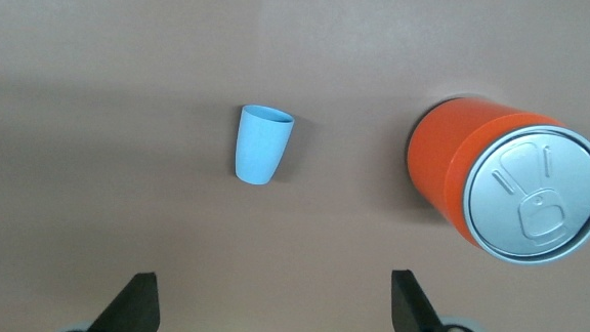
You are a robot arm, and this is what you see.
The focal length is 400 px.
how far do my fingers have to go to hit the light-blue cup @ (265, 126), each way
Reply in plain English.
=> 0.036 m to the left, 0.022 m up and 0.402 m forward from the fingertips.
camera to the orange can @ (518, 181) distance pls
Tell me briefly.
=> It's 0.446 m away.
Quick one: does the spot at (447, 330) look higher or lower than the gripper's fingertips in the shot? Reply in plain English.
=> The spot at (447, 330) is lower in the shot.
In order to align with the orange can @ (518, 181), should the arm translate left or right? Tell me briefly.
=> Pretty sure it's right.
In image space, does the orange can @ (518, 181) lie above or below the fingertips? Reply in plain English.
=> In the image, the orange can @ (518, 181) is above the fingertips.
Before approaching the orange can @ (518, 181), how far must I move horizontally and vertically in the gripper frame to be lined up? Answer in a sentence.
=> It's 0.259 m to the right and 0.028 m down in the gripper's frame.
